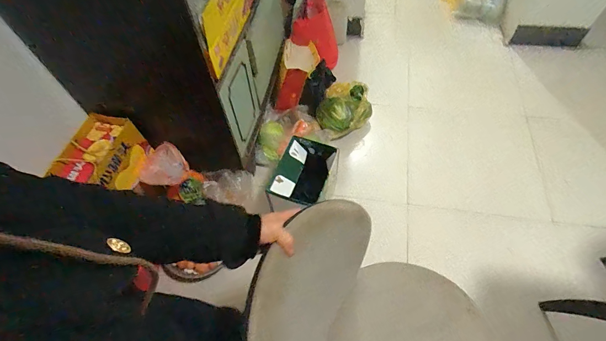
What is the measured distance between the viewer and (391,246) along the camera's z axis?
1.277 meters

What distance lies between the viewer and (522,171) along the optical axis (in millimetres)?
1533

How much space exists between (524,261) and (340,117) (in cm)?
98.5

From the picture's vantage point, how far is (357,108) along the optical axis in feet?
5.021

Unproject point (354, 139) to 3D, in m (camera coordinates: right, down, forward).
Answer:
(0.261, -0.155, 1.614)

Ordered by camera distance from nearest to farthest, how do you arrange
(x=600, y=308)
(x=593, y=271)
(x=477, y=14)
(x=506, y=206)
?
(x=600, y=308), (x=593, y=271), (x=506, y=206), (x=477, y=14)

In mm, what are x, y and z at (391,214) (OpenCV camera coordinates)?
(383, 193, 1391)

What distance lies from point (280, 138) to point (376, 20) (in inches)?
43.97

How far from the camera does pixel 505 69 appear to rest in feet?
5.887

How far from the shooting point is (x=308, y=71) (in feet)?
5.270

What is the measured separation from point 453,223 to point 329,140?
67.8cm

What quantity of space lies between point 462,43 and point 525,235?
122.5cm

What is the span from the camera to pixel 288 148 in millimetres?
1311

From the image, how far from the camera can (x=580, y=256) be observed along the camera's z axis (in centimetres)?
125.4

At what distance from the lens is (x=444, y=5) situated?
2.076 metres

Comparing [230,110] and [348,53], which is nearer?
[230,110]

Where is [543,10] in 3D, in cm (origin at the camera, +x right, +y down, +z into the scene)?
(128.4, -85.4, 170.3)

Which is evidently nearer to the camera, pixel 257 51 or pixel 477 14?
pixel 257 51

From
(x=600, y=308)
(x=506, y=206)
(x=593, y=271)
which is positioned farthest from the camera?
(x=506, y=206)

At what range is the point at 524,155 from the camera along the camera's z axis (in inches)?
61.96

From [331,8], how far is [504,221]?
4.853 feet

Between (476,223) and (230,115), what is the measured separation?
3.771 ft
